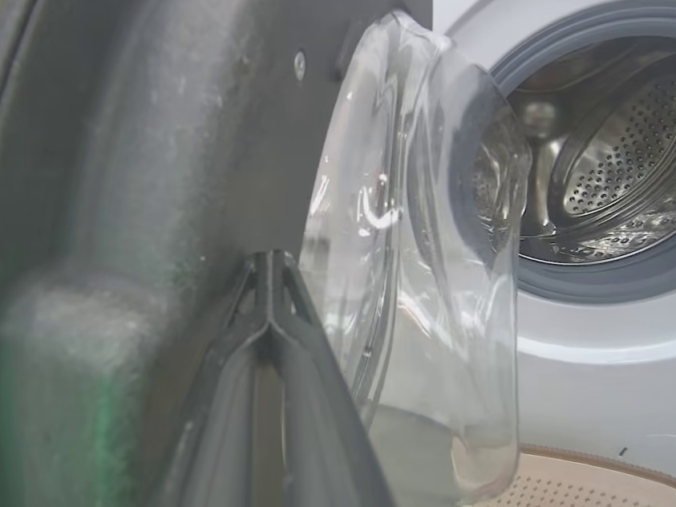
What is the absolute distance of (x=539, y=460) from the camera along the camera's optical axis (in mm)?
554

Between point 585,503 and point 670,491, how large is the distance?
97 millimetres

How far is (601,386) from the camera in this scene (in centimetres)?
58.1

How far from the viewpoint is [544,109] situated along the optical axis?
796mm

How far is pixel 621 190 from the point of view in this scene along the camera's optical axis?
0.803m

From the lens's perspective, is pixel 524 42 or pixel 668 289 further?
pixel 668 289

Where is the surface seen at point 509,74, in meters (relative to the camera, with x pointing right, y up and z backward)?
(0.187, 0.197, -0.451)

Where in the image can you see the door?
(127, 163)

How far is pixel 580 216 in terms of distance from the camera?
0.847 meters

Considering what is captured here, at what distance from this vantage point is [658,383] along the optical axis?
22.05 inches

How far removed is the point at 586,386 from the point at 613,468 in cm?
10.2

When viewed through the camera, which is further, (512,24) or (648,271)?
(648,271)

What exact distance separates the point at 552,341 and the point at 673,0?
408mm

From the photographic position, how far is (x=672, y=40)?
401mm

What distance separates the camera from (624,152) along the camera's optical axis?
0.793 m

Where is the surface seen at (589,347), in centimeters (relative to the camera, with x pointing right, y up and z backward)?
(33.4, -12.6, -57.4)

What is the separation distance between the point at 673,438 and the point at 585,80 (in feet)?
1.935
